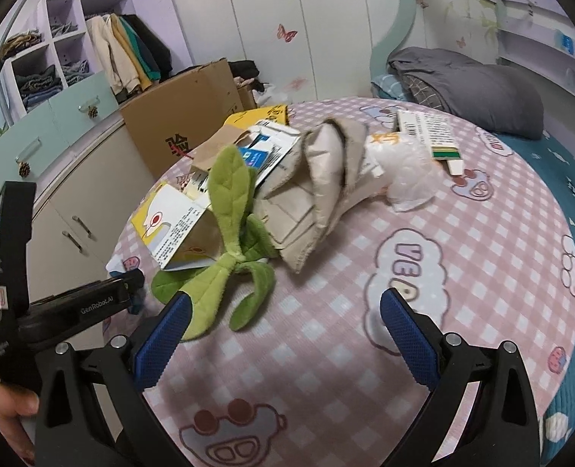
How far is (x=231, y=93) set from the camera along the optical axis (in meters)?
0.90

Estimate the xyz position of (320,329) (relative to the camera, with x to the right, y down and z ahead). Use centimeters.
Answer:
(2.0, 6.0, 13.6)

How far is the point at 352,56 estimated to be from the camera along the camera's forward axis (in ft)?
3.65

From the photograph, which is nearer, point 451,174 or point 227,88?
point 451,174

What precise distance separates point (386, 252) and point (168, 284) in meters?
0.17

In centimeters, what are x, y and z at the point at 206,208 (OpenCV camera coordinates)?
(-5.5, -1.7, 15.2)

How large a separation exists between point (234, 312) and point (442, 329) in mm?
136

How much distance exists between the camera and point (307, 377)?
117mm

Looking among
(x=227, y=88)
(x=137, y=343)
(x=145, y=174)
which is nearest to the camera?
(x=137, y=343)

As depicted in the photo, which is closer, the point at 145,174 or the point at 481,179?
the point at 481,179

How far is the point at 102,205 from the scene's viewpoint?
68.6 cm

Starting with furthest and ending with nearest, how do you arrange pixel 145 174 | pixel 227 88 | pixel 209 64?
pixel 145 174 → pixel 227 88 → pixel 209 64

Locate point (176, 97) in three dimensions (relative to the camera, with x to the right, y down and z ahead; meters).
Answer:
(-0.422, -0.509, 0.702)

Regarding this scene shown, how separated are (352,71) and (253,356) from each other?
1594 millimetres

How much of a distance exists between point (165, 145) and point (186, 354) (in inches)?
38.17

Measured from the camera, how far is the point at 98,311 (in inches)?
4.01

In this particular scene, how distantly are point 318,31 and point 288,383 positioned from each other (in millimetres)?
1581

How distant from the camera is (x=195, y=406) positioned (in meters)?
0.11

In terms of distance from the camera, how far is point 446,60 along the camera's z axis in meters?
0.80

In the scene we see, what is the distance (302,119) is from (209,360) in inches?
14.30

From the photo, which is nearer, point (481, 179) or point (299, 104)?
point (481, 179)

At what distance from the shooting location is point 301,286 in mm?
159

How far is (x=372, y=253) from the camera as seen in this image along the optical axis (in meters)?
0.16
